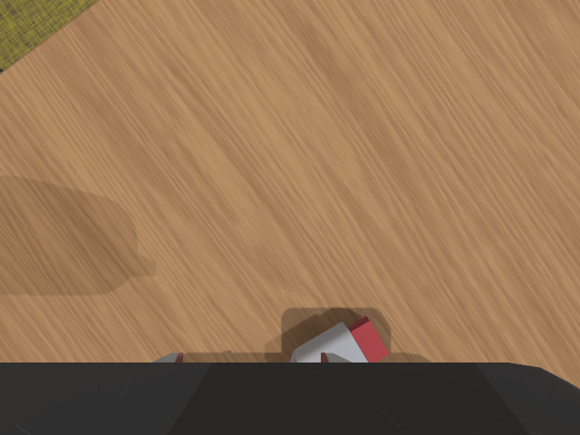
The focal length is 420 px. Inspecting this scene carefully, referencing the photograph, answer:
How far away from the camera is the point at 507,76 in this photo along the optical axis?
0.249 meters

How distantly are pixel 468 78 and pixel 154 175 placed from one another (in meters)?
0.187

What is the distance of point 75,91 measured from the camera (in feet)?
0.754

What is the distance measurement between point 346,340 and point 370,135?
11.6cm

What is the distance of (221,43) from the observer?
0.235 meters

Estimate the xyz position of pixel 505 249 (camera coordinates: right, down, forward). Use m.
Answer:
(0.125, 0.019, 0.256)

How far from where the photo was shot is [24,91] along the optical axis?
22.7cm

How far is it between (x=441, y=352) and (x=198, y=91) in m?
0.209

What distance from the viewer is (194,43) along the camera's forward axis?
0.766ft

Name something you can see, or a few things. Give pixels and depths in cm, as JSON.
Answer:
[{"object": "plug", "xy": [344, 343], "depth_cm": 23.1}]

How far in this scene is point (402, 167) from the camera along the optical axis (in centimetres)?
24.8

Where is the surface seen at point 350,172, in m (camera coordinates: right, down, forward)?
(0.034, -0.026, 0.246)

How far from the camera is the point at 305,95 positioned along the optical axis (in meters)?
0.241

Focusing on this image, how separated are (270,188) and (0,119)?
0.159 m

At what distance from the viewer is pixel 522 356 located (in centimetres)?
26.2
